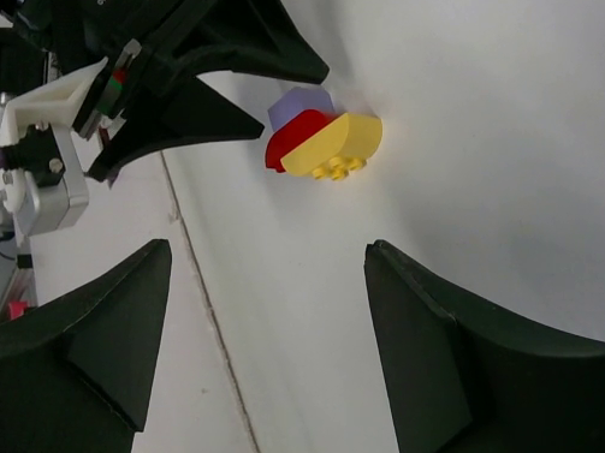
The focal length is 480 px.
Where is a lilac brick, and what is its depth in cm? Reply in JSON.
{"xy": [300, 99], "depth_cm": 30.7}
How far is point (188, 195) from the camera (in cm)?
46.6
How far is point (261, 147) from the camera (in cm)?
38.0
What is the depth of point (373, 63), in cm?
29.8
